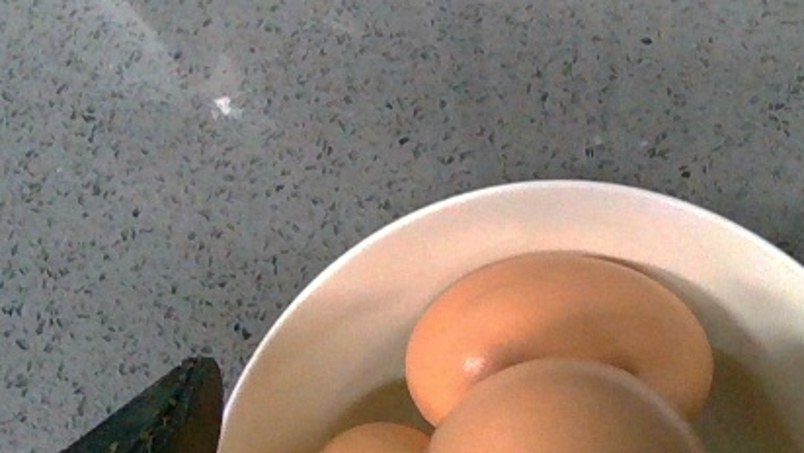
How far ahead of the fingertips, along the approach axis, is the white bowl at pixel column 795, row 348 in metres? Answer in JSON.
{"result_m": 0.031}
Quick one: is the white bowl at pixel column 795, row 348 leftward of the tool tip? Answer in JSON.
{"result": false}
